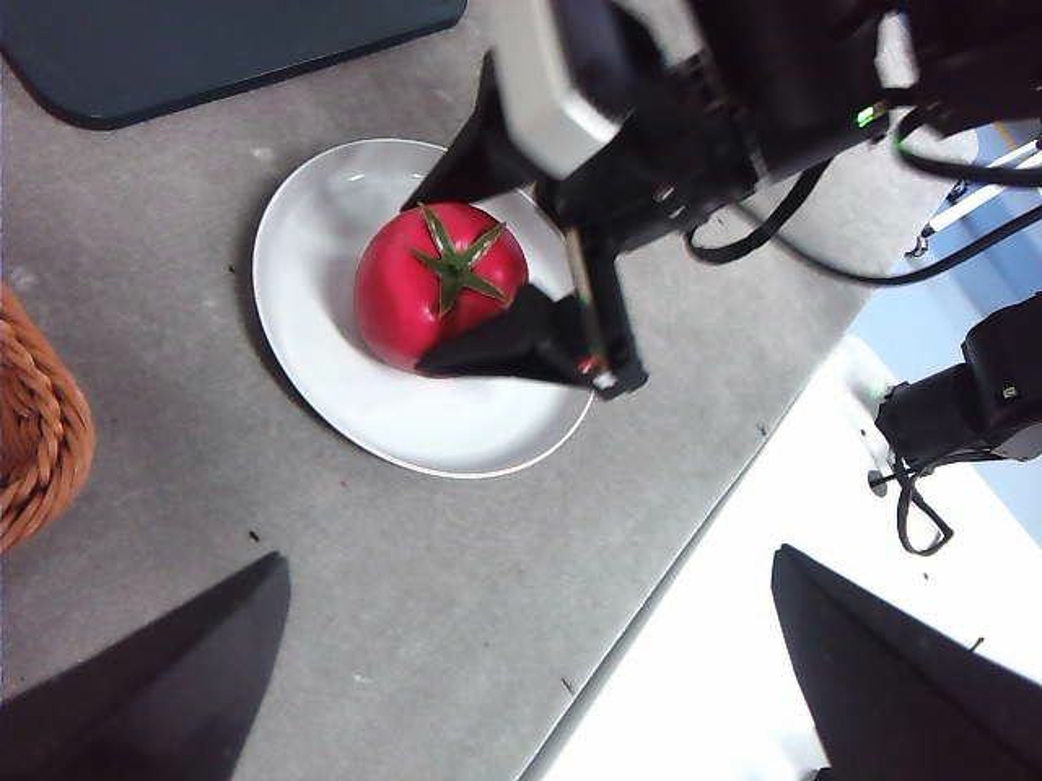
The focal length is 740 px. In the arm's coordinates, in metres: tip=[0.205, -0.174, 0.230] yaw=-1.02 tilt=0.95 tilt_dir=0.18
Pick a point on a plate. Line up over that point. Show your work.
Plate: pixel (328, 213)
Spot straight below the gripper: (297, 704)
Error right in the image: about -0.021 m (as if seen from straight overhead; perspective puts the point's pixel right of the landing spot)
Error up in the image: about 0.223 m
Image right, in the arm's axes = (cos(yaw), sin(yaw)) = (cos(-1.02), sin(-1.02)) = (0.523, -0.852)
Image up, in the arm's axes = (-sin(yaw), cos(yaw)) = (0.852, 0.523)
Move = error right * image right + error up * image up = -0.021 * (0.523, -0.852) + 0.223 * (0.852, 0.523) = (0.179, 0.135) m
New position = tip + move = (0.205, -0.174) + (0.179, 0.135) = (0.384, -0.039) m
Distance to move = sqrt(0.179^2 + 0.135^2) = 0.224 m
Lined up already (within 0.02 m)? 0.224 >= 0.02, so no
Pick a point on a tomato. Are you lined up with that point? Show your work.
Tomato: pixel (442, 285)
Spot straight below the gripper: (297, 704)
Error right in the image: about 0.026 m
Error up in the image: about 0.164 m
Image right, in the arm's axes = (cos(yaw), sin(yaw)) = (cos(-1.02), sin(-1.02)) = (0.523, -0.852)
Image up, in the arm's axes = (-sin(yaw), cos(yaw)) = (0.852, 0.523)
Move = error right * image right + error up * image up = 0.026 * (0.523, -0.852) + 0.164 * (0.852, 0.523) = (0.153, 0.064) m
New position = tip + move = (0.205, -0.174) + (0.153, 0.064) = (0.358, -0.110) m
Distance to move = sqrt(0.153^2 + 0.064^2) = 0.166 m
Lined up (within 0.02 m)? 0.166 >= 0.02, so no
